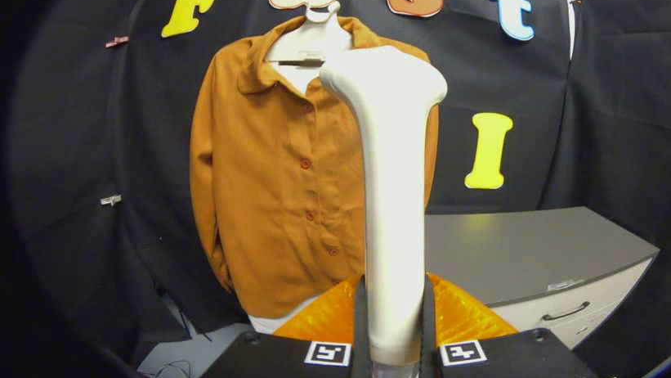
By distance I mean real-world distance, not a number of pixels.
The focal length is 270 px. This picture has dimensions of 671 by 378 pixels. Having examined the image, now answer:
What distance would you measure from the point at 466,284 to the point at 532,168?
0.807 m

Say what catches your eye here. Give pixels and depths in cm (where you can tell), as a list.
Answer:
- white hanger [310,41]
- drawer handle [565,312]: 27.7 cm
- orange button-up shirt [277,176]: 44.9 cm
- white garment steamer [391,184]: 11.9 cm
- grey cabinet [530,250]: 38.0 cm

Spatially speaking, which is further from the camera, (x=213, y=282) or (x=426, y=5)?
(x=213, y=282)

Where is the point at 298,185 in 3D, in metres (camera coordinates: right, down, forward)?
(-0.062, -0.006, 0.448)

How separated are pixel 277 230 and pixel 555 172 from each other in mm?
1045

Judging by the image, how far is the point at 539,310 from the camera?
0.280m

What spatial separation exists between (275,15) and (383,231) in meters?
0.923

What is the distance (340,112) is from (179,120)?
715mm

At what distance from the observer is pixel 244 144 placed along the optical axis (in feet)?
1.445

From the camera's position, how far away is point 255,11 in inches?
27.48

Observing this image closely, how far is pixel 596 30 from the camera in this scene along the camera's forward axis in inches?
17.95

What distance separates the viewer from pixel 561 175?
2.585ft

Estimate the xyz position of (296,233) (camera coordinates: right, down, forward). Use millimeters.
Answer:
(-72, 91, 470)

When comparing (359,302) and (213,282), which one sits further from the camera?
(213,282)

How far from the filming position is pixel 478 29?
0.663 meters

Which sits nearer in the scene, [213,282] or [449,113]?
[449,113]

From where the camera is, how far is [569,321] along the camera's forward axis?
290 millimetres

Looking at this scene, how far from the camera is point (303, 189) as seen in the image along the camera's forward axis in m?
0.448
